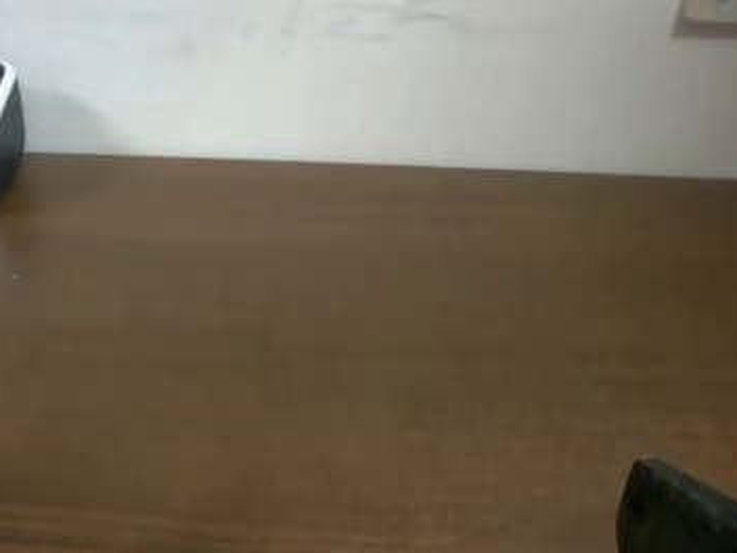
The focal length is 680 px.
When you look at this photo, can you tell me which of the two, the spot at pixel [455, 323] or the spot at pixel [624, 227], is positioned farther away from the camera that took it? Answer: The spot at pixel [624, 227] sits farther back.
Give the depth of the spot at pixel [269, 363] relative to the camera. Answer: It's about 38.2 centimeters away.
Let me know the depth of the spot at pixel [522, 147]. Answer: Approximately 65.4 centimeters.
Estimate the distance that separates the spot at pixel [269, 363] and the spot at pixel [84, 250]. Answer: roughly 18.0 centimeters
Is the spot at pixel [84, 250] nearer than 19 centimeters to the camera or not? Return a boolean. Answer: false
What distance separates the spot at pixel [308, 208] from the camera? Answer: The camera is 55.1 centimeters from the spot at pixel [308, 208].
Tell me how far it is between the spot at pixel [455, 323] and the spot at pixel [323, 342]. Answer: It's about 8.7 centimeters.
